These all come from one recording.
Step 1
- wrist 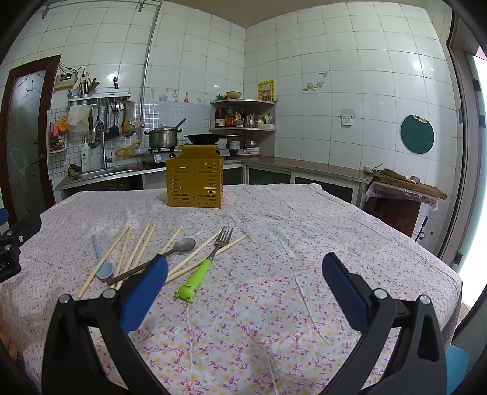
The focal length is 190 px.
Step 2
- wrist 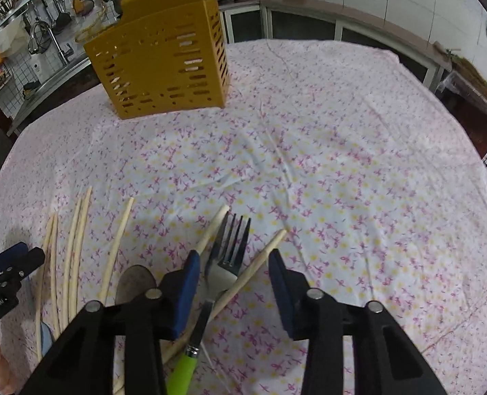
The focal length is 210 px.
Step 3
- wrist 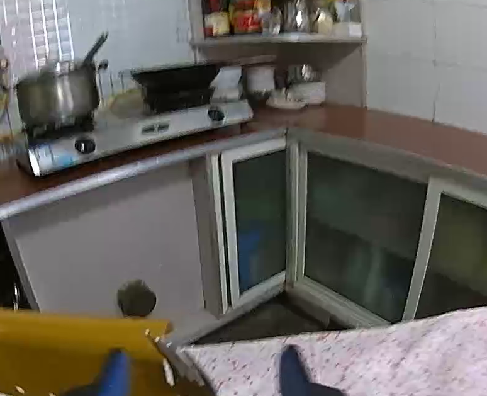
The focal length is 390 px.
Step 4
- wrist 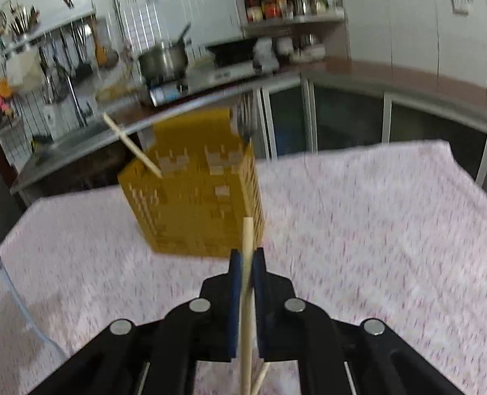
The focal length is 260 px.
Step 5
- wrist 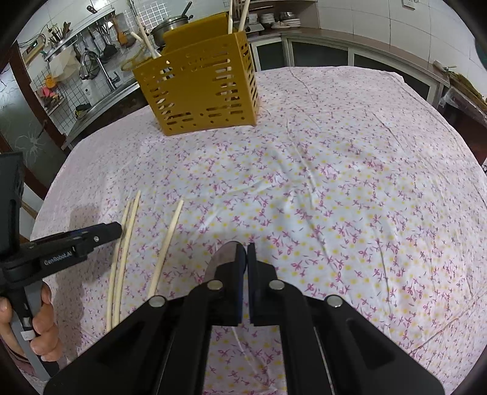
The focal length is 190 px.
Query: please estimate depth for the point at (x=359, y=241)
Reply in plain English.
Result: Depth: 12.8 centimeters.
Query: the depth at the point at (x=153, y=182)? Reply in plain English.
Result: Approximately 21.9 centimeters.
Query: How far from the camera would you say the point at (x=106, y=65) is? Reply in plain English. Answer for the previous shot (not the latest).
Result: Somewhere near 113.9 centimeters.
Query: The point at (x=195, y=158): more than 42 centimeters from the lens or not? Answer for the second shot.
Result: no
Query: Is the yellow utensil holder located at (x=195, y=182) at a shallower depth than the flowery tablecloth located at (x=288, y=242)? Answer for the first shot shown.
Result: no
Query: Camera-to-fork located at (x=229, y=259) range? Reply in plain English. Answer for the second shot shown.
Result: About 14.1 centimeters.
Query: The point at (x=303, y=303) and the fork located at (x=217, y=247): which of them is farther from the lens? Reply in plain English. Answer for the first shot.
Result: My answer is the fork located at (x=217, y=247).
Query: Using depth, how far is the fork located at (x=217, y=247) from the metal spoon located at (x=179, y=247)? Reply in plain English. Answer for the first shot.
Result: It's about 6.5 centimeters.
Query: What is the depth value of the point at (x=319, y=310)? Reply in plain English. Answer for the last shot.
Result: That's 6.7 centimeters.
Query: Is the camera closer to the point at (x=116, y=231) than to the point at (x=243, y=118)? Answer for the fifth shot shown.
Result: yes
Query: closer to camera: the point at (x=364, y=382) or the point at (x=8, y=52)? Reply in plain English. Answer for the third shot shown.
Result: Going with the point at (x=364, y=382).
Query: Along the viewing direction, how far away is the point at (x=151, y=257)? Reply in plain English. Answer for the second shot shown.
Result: It's roughly 14.6 centimeters from the lens.
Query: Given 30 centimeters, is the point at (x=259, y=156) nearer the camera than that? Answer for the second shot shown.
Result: yes
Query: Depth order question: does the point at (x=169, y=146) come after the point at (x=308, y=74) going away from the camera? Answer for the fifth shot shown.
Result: no
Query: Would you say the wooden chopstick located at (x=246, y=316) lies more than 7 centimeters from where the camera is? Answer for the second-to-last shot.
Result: yes
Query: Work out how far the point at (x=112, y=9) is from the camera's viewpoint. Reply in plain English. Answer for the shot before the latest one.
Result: Looks like 103.7 centimeters.
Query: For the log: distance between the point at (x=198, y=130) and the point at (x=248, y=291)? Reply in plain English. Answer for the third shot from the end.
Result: Estimated: 61.4 centimeters.
